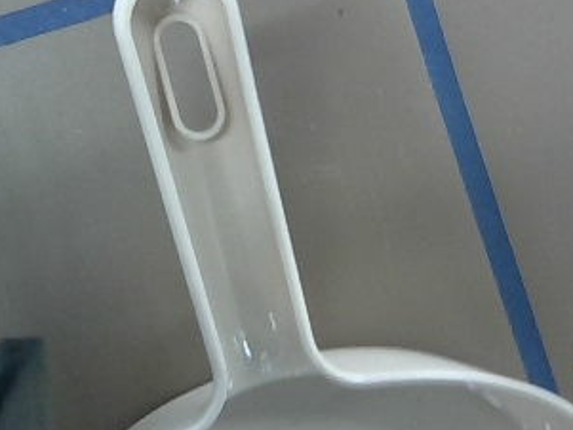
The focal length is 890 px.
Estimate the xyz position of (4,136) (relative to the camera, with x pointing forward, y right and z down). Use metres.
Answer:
(0.302, -0.097, -0.027)

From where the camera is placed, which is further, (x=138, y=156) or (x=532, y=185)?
(x=532, y=185)

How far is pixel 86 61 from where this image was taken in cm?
30.3

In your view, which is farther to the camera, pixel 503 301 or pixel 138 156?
pixel 503 301

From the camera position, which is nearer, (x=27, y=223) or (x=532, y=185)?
(x=27, y=223)

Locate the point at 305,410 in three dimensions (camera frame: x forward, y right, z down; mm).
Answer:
(328, 7, 69)

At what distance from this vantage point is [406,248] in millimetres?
327

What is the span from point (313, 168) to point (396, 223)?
3.7 cm

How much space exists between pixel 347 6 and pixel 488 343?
0.13 meters

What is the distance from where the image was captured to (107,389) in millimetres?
318

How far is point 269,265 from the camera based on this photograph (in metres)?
0.32

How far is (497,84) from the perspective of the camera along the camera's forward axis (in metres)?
0.33

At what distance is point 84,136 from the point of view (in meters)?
0.31

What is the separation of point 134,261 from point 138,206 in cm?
1.9

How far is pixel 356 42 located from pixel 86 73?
0.10 m

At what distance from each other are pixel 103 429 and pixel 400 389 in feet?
0.35

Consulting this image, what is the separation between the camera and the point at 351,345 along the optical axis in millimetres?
328

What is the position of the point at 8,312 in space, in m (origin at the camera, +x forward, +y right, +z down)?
(0.309, -0.096, 0.034)

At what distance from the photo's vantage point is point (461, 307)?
33.3 cm

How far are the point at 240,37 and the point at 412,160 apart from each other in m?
0.08

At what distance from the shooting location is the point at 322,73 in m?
0.32
